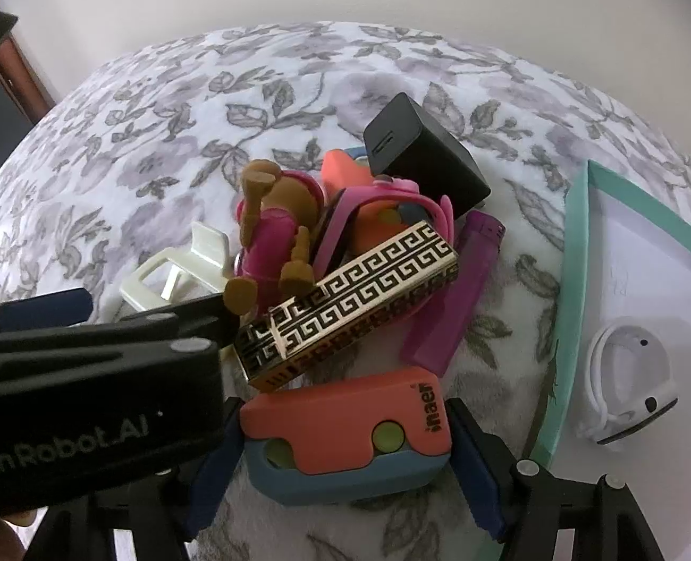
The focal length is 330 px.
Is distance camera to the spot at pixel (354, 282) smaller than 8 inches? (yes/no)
Yes.
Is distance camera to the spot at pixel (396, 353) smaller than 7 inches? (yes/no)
Yes.
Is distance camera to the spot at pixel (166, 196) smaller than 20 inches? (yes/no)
Yes.
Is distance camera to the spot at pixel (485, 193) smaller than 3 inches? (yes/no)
No.
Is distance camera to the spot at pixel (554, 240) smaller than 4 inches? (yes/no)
No.
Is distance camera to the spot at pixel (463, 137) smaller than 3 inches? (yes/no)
No.
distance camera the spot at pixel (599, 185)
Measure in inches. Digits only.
5.5
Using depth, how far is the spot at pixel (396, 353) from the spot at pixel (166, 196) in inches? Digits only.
6.8
